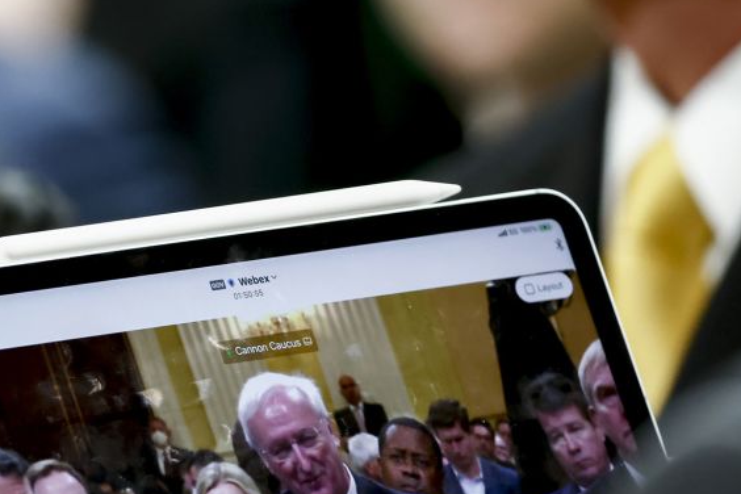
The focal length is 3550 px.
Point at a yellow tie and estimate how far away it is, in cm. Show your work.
Position in the image: (660, 267)
Edge pixels: (657, 143), (660, 409)
Size in the image = √((660 - 657)² + (409 - 143)²) = 266 px
Real size ≈ 12.1 cm
Depth = focal length · real size / size in the image = 3550 · 12.1 / 266 = 161.5 cm
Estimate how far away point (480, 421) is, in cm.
132.6
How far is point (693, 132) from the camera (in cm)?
166.0
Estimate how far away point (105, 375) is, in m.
1.306
